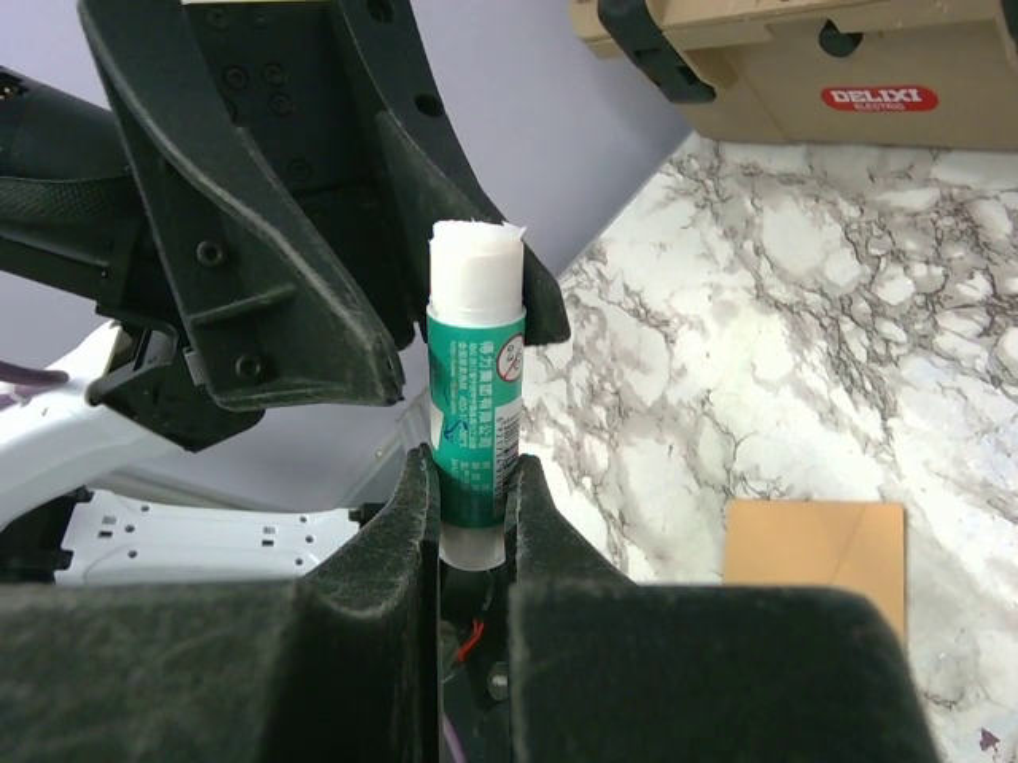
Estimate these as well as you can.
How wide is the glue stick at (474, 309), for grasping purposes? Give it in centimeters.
approximately 1.8 cm
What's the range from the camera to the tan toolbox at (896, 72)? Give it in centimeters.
approximately 37.2 cm
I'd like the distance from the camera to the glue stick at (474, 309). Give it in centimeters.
approximately 11.3 cm
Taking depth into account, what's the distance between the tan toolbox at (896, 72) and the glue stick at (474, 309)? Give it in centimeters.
approximately 39.3 cm
